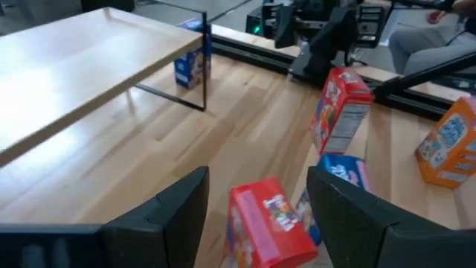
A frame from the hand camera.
(1) How far to the side of the end effector does the red box at pixel <346, 100> lie?
1: 136 mm to the left
2: 136 mm to the right
Solution: 2
(2) In the wrist camera image, what side-to-side and up-down translation aligns the tool tip with the blue cereal box at pixel <189, 65>?
1: 111 mm to the right, then 23 mm down
2: 111 mm to the left, then 23 mm up
3: 111 mm to the left, then 23 mm down
4: 111 mm to the right, then 23 mm up
Solution: 2
(3) Compared with the jaws, is the orange box at pixel <445, 152> on the left or the right?
1: right
2: left
Solution: 1
(4) Let me know the depth of the red box at pixel <346, 100>.
1: 552 mm
2: 330 mm
Solution: 2
